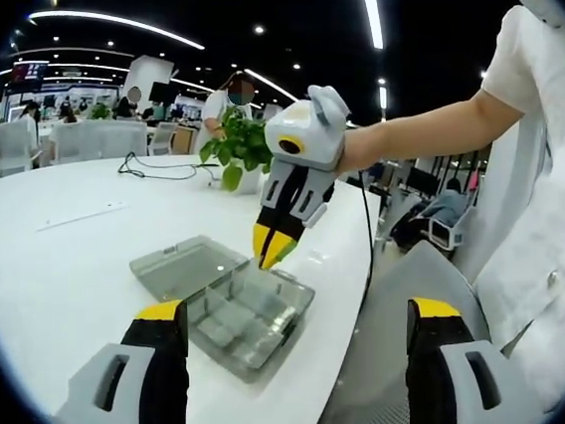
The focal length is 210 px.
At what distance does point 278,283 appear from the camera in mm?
312

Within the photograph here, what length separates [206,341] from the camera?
0.175 metres

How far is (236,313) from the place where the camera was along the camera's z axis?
10.60 inches

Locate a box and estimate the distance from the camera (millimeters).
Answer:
[255, 317], 272 millimeters

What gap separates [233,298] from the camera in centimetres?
29.5

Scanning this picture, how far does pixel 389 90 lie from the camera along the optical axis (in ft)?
11.789

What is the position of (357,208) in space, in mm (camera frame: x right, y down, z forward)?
(392, -18, 1049)

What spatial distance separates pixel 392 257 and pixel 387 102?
390.1 centimetres

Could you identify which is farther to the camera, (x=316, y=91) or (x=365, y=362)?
(x=365, y=362)

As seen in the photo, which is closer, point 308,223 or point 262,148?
point 308,223

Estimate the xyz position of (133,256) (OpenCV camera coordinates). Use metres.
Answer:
(-0.266, 0.078, 0.299)

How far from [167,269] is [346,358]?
0.299 meters

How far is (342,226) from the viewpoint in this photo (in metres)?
0.731

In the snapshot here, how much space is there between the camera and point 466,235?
1750 millimetres

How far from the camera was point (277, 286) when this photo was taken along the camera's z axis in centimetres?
31.3

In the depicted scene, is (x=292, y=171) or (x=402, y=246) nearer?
(x=292, y=171)

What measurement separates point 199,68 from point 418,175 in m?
6.003

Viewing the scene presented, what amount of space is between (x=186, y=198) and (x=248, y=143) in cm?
27.5
